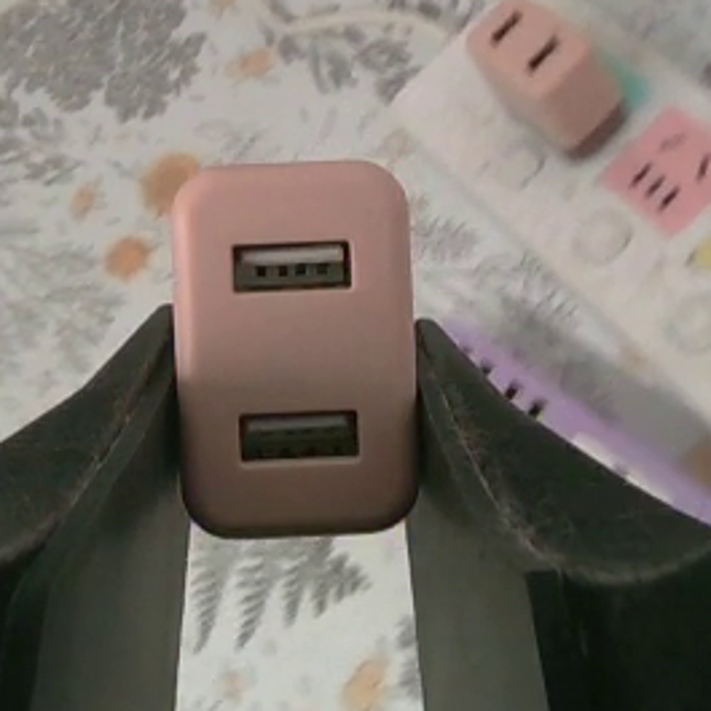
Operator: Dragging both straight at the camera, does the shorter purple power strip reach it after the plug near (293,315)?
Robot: Yes.
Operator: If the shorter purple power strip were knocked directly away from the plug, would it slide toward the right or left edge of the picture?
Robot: Right.
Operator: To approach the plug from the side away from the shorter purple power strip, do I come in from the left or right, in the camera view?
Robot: Left.
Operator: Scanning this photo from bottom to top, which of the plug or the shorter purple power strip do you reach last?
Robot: The plug.
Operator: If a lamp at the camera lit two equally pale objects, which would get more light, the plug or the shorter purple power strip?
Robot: The plug.
